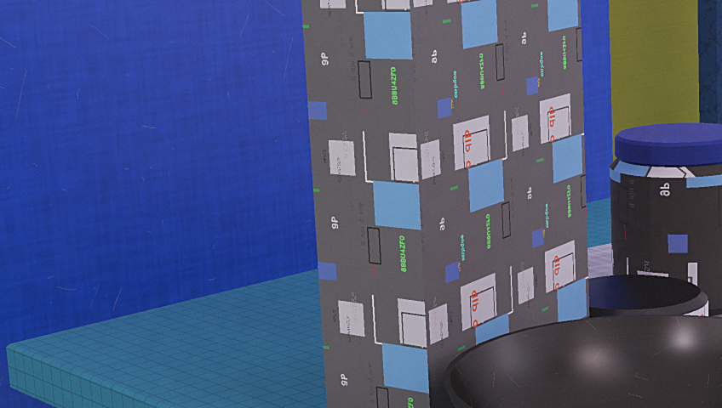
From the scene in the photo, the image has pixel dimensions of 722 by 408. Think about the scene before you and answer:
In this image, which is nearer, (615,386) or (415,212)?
(415,212)

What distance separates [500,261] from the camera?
77.4 cm

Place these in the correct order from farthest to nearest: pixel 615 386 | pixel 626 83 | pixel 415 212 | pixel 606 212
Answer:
pixel 626 83 > pixel 606 212 > pixel 615 386 > pixel 415 212

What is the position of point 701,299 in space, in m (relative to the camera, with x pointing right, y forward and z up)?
(0.186, 0.864, -0.052)

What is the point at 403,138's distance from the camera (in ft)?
2.34

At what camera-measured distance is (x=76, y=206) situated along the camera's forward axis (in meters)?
1.05

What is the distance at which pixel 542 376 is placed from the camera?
0.76 metres

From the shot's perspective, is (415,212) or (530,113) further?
(530,113)

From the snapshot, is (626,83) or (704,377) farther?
(626,83)

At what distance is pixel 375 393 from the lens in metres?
0.75

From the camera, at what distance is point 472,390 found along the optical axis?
0.72 meters

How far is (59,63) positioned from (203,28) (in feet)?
0.38

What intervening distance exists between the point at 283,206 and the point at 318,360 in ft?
0.88

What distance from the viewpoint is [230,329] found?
3.224 feet

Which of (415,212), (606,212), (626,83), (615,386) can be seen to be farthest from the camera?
(626,83)

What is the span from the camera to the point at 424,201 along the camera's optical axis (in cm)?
71.8

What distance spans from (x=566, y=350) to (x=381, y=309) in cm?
9.8

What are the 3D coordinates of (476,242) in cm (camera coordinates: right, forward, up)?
(5.5, 75.5, -1.9)

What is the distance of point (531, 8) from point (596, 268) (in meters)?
0.34

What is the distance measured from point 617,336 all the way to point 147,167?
417 millimetres

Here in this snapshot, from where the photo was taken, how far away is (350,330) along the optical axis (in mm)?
754

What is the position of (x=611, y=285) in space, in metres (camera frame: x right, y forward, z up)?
(0.143, 0.898, -0.046)

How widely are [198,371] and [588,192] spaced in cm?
56.1
